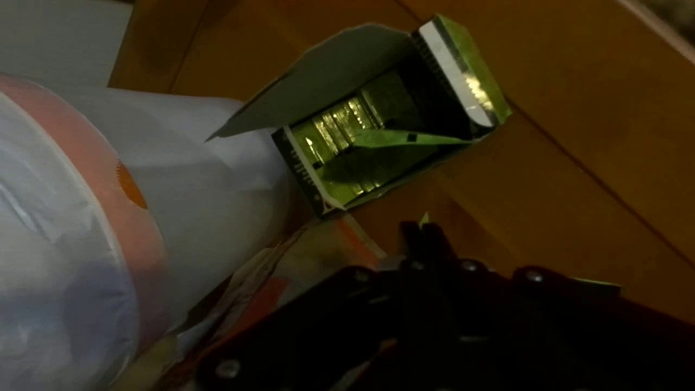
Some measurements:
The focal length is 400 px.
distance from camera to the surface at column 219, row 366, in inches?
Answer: Approx. 3.3 inches.
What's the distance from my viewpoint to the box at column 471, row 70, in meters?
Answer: Approx. 0.208 meters.
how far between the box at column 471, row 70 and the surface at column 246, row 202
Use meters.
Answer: Approx. 0.197 meters.
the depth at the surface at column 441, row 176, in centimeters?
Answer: Approx. 31.6 centimeters.
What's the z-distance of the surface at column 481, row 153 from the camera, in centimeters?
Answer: Approx. 29.8 centimeters.
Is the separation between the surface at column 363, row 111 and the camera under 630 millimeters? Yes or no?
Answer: Yes.
